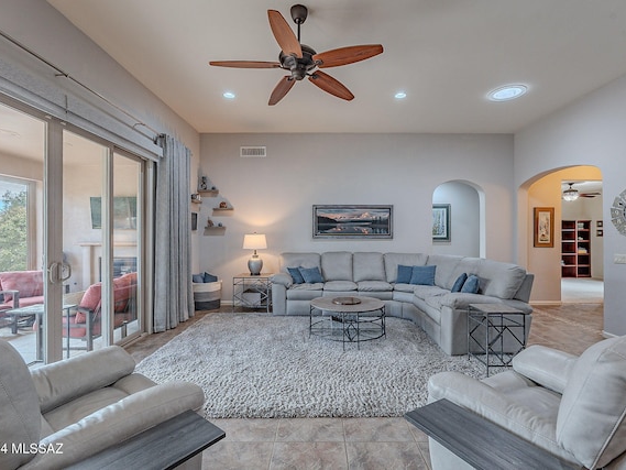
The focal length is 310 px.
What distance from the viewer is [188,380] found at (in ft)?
8.67

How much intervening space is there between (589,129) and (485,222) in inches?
78.6

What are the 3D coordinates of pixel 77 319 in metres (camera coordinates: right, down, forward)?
(-2.18, 0.79, 2.93)

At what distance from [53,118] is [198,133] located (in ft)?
10.3

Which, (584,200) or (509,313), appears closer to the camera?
(509,313)

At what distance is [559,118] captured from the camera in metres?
4.43

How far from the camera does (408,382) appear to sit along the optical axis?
8.43ft

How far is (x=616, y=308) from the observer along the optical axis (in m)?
3.62

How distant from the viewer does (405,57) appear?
311cm

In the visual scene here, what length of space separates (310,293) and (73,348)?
9.04 ft

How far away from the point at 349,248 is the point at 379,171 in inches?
58.6

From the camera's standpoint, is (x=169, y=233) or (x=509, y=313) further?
(x=169, y=233)

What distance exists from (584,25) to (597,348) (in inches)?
122

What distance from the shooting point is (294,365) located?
290cm

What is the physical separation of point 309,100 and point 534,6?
2489mm

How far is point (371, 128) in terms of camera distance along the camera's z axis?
5.27 metres

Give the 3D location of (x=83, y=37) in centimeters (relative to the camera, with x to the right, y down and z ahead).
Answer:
(-203, -174, 279)

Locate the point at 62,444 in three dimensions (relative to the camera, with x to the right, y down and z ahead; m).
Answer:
(-0.74, 0.62, 0.93)

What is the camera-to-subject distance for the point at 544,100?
4117 millimetres

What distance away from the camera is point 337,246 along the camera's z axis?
5.61 metres

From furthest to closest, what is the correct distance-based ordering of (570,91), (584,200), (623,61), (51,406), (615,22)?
(584,200) > (570,91) > (623,61) > (615,22) > (51,406)

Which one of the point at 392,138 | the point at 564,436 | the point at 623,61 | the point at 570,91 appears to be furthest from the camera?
the point at 392,138

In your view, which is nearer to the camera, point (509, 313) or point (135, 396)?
point (135, 396)
